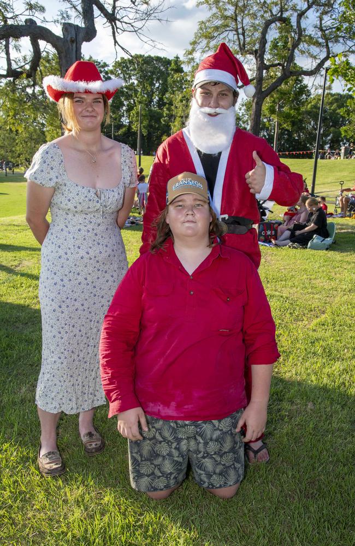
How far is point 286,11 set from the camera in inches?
528

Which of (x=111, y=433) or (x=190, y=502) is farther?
(x=111, y=433)

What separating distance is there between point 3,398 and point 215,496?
1789mm

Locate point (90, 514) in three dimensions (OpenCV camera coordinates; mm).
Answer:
(-441, 1232, 2023)

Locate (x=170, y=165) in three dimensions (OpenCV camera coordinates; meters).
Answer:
(-0.04, -0.63, 2.32)

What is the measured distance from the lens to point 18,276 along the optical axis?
6.46 metres

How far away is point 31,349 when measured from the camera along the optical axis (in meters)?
3.83

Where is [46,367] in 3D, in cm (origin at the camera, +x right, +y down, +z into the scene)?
(-79, 57, 239)

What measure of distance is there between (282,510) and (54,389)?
1.42 metres

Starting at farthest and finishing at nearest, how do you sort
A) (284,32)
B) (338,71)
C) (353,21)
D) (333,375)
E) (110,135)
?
(110,135), (284,32), (353,21), (338,71), (333,375)

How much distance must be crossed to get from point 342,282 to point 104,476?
16.7ft

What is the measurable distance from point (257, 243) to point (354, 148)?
50175 mm

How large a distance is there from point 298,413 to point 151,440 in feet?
4.33

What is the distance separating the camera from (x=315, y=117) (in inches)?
2327

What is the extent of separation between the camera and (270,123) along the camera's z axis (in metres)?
46.2

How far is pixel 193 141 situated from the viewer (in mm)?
2307

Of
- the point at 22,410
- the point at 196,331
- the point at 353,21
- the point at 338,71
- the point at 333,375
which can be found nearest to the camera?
the point at 196,331

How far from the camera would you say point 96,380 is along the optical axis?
254 centimetres

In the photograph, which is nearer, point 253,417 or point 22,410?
point 253,417

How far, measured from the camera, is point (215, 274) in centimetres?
199

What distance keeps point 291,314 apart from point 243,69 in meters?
3.16

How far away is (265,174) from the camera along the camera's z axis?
7.10 feet
